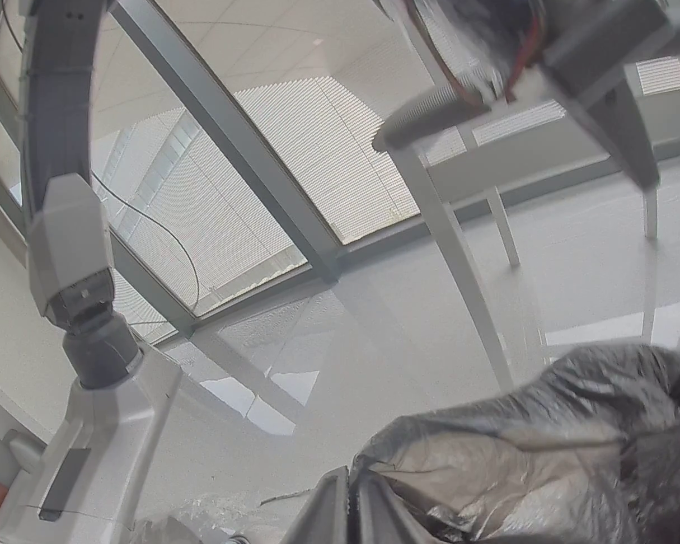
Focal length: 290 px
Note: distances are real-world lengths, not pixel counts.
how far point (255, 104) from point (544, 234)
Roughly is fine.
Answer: ~1060 mm
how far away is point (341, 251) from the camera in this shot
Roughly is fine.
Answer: ~1218 mm
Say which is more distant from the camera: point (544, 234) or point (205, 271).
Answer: point (205, 271)
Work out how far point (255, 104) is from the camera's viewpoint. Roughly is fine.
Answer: ~1023 mm
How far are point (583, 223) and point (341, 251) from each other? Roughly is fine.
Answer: ~869 mm
